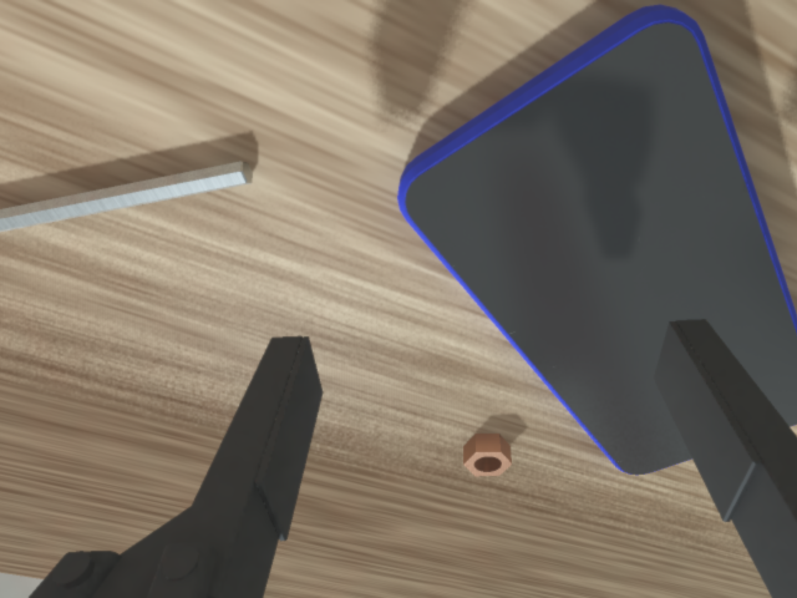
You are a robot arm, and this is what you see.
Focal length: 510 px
Determine whether the gripper is lined up with the driver bit at (x=103, y=199) to a tolerance of 4 cm.
=> No
Determine whether the phone at (x=615, y=232) or the nut at (x=487, y=447) is closer to the gripper's fingertip.
=> The phone
Identify whether the point at (x=50, y=410) is left or right of the gripper in the image.
=> Left
How far does the point at (x=206, y=300) sit from the gripper fingertips, in centimeters? Round it.
=> About 9 cm
How much approach distance remains between the fingertips and the driver bit at (x=103, y=199), in centimeters? Round it.
=> About 3 cm
What is the fingertip distance to the point at (x=501, y=117), in centimeters? Round it.
=> About 5 cm
Tell me the along-axis distance from the gripper's tips to the point at (x=50, y=410). In centimeters, please. Round it.
=> About 4 cm
